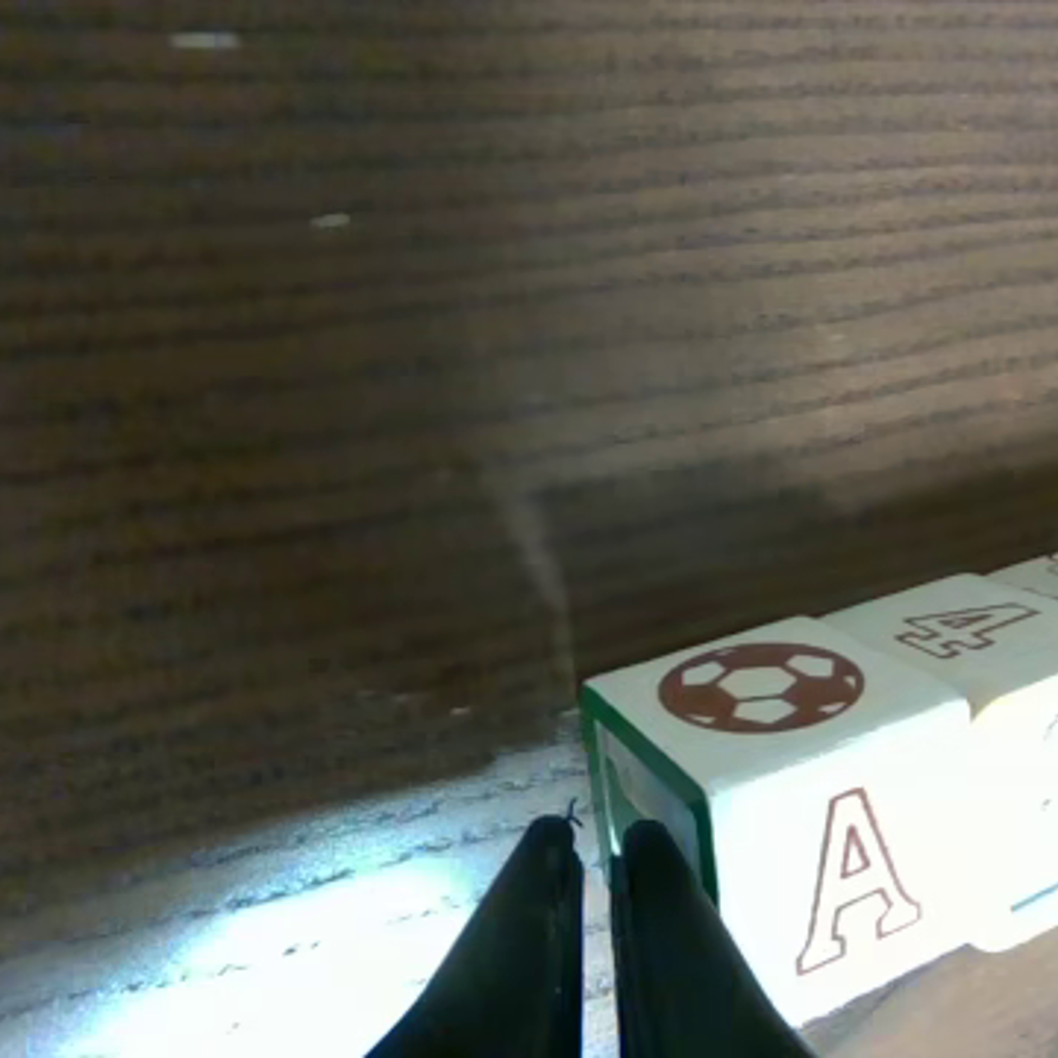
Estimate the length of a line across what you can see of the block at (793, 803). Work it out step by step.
Real size ≈ 3.9 cm
Edge pixels: (743, 632), (852, 999)
Apparent size = sqrt((852 - 743)^2 + (999 - 632)^2) = 383 px
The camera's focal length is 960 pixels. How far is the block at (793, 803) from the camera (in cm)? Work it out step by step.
Distance = focal length * real size / apparent size = 960 * 3.9 / 383 = 9.8 cm
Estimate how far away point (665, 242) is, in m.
0.10
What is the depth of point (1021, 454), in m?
0.13
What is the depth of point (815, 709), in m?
0.09
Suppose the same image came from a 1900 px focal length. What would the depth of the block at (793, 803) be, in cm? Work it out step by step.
Distance = focal length * real size / apparent size = 1900 * 3.9 / 383 = 19.3 cm
